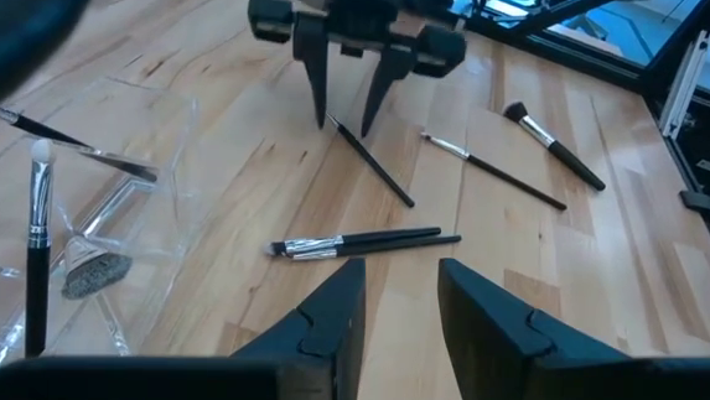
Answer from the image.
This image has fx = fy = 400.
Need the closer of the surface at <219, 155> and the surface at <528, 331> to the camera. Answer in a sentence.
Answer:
The surface at <528, 331> is closer to the camera.
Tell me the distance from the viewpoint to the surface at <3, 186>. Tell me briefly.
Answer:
Roughly 26.6 centimetres.
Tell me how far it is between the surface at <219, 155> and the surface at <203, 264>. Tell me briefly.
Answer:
Close to 10.3 centimetres.
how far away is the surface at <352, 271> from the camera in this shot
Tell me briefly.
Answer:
9.4 centimetres or so.
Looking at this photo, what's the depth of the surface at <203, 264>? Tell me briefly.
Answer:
26.1 centimetres or so.
